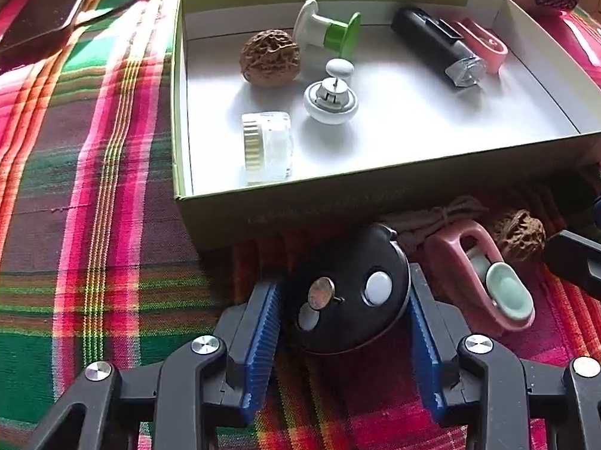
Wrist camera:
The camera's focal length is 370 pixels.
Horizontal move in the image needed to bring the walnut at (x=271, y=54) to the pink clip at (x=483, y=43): right.
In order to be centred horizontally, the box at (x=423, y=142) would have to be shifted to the left.
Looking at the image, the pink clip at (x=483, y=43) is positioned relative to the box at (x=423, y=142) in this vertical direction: up.
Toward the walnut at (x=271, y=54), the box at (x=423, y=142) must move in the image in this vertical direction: up.
